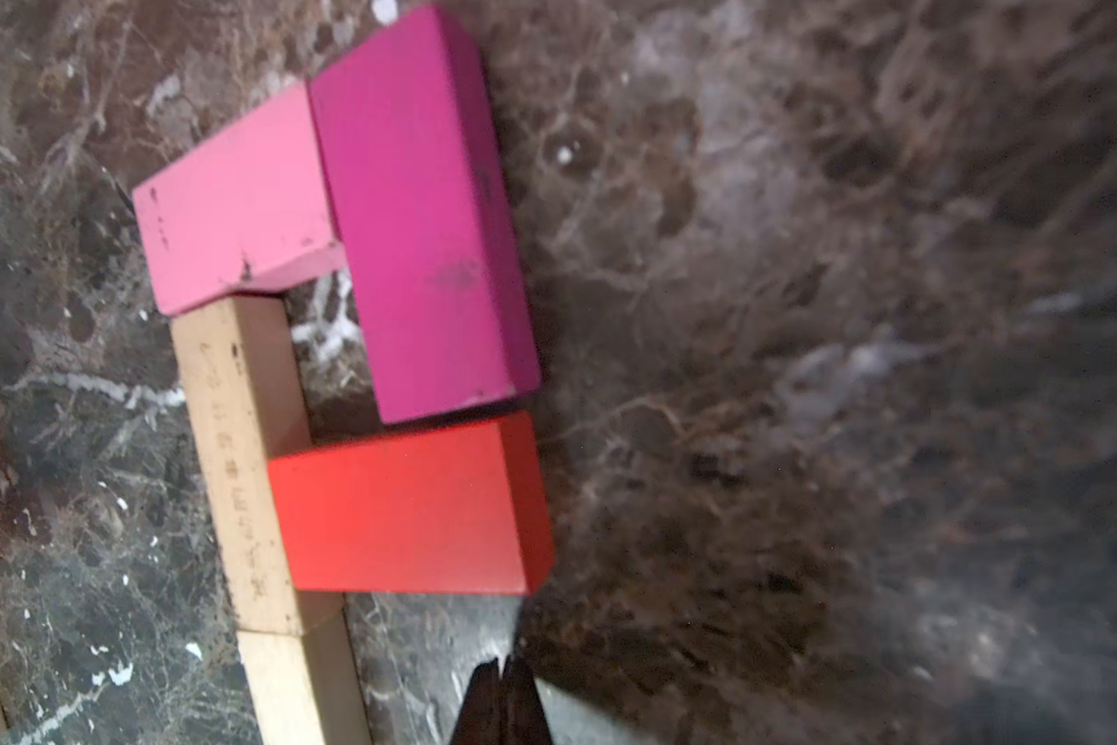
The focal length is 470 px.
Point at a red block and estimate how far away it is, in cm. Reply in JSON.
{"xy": [412, 512], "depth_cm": 8.8}
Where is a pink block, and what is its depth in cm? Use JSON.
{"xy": [402, 113], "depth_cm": 7.8}
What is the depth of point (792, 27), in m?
0.066
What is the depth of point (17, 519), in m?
0.208
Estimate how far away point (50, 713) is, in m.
0.226
